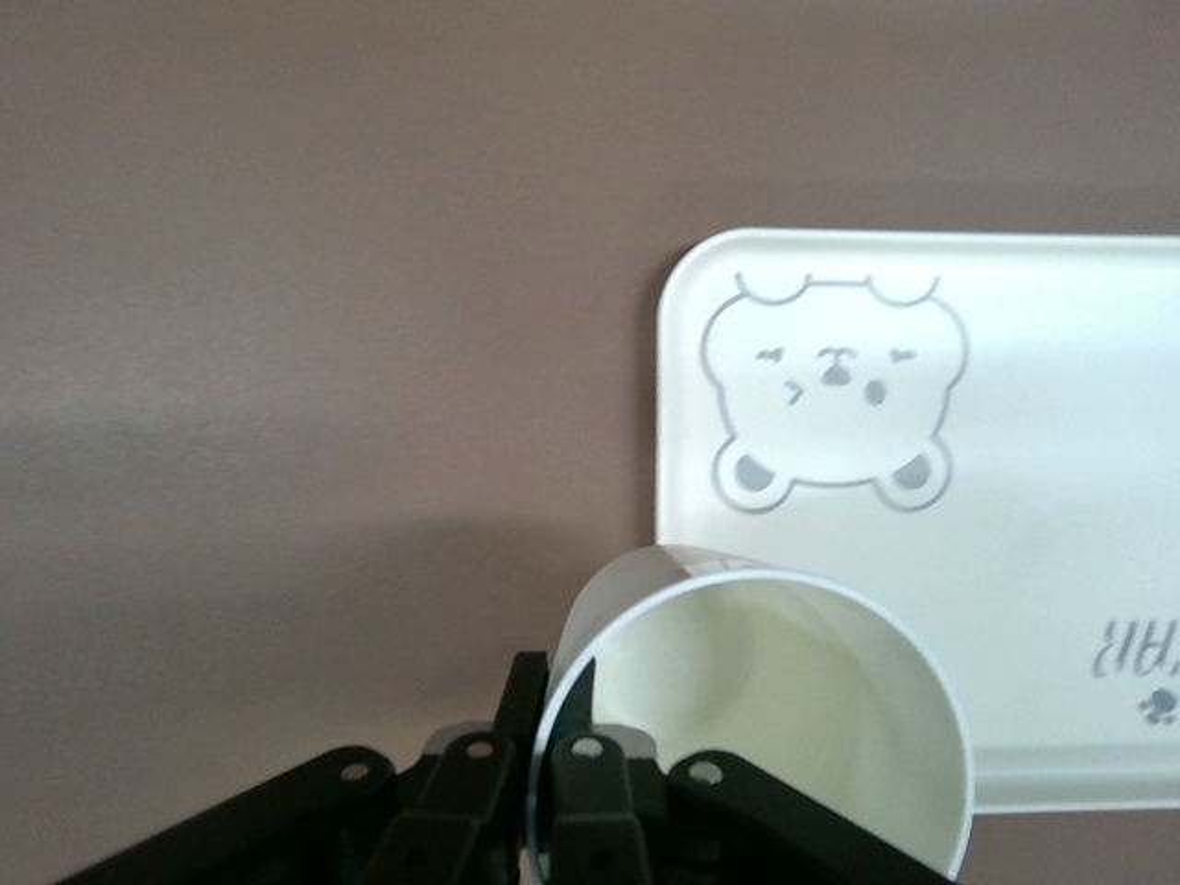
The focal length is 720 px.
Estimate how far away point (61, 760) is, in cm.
26.5
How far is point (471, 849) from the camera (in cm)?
8.8
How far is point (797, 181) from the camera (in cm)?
26.7
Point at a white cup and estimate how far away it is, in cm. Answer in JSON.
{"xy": [777, 668], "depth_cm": 19.0}
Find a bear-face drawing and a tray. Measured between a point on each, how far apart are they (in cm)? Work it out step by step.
Bear-face drawing: pixel (834, 377), depth ≈ 27.0 cm
Tray: pixel (928, 423), depth ≈ 27.4 cm
Gap across the image ≈ 4.2 cm
Depth gap = 27.4 - 27.0 = 0.4 cm
Straight-line distance = √(gap across the image² + depth gap²) = √(4.2² + 0.4²) = 4.2 cm
